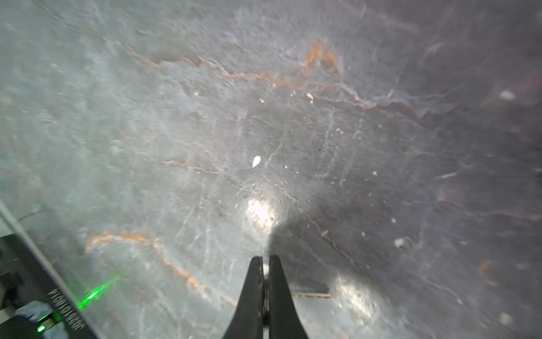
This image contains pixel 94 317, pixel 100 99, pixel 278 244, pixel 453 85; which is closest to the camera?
pixel 453 85

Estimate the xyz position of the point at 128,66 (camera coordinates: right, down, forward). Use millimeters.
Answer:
(-94, -61, 129)

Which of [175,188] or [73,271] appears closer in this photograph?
[175,188]

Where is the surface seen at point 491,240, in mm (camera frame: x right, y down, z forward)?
(94, 30, 79)

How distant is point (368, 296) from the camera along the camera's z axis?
96 mm

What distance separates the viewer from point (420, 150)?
0.084 m

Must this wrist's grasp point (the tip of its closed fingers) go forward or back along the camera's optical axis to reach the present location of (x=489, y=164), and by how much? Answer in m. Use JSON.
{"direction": "back", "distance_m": 0.017}

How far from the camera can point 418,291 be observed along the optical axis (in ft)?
0.291

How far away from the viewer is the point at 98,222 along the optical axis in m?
0.152

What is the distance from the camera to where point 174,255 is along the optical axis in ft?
0.431

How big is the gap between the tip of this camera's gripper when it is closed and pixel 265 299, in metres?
0.014

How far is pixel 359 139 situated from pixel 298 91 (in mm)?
37

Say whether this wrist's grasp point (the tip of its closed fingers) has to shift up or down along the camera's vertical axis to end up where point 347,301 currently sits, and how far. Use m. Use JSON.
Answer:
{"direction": "down", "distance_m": 0.017}

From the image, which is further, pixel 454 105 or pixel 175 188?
pixel 175 188

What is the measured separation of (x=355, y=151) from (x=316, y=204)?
31mm

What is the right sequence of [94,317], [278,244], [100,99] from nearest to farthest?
[278,244] < [100,99] < [94,317]

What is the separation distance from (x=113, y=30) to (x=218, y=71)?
3.48 inches

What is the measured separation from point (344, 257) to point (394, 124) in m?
0.065

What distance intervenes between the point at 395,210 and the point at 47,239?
28.3 cm

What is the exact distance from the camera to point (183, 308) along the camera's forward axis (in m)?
0.133

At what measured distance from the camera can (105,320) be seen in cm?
16.0

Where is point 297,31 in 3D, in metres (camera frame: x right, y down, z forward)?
(0.015, -0.061, 0.095)

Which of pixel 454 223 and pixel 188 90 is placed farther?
pixel 188 90

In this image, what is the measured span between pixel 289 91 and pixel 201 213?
0.286ft

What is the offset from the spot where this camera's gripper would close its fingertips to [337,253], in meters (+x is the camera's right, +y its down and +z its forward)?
(0.038, -0.006, 0.004)

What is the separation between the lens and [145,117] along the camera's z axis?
12.9 centimetres

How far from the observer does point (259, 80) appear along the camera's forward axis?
0.103 m
